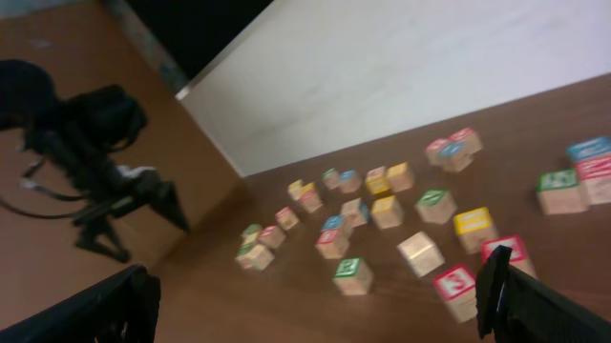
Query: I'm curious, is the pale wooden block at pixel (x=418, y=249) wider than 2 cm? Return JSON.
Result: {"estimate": true}
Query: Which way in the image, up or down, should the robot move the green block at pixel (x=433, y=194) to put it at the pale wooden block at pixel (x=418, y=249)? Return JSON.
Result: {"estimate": "down"}
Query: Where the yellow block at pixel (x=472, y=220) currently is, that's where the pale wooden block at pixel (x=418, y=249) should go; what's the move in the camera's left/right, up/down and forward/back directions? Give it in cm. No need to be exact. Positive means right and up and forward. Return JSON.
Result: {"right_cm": 5, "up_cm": 3, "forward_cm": -1}
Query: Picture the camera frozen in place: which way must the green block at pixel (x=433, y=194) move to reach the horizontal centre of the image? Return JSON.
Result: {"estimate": "left"}
